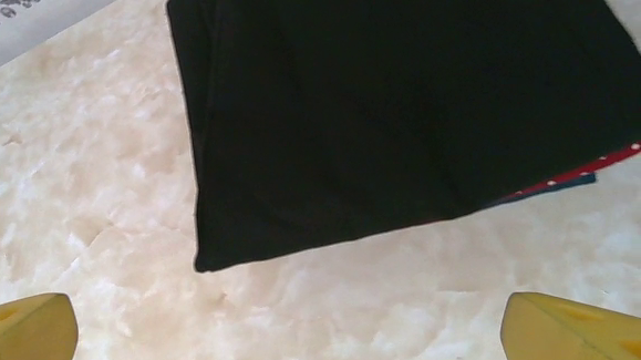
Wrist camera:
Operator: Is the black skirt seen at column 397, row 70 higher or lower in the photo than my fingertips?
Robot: Higher.
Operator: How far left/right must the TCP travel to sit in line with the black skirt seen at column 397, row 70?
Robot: 59 mm right.
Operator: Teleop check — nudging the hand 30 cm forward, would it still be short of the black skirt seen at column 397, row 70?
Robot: No.
